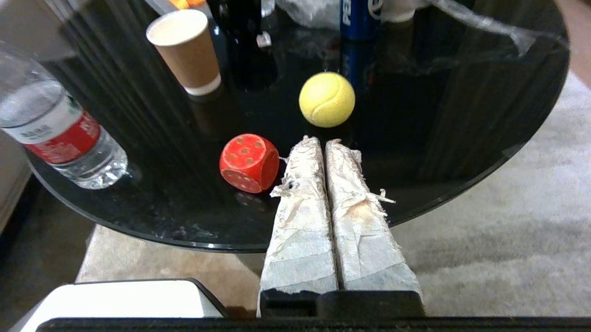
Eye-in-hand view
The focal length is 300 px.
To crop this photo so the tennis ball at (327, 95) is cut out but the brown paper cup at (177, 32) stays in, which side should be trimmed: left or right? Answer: Right.
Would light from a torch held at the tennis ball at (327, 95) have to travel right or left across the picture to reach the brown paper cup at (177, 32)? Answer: Left.
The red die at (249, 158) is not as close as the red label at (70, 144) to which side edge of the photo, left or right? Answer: Left.
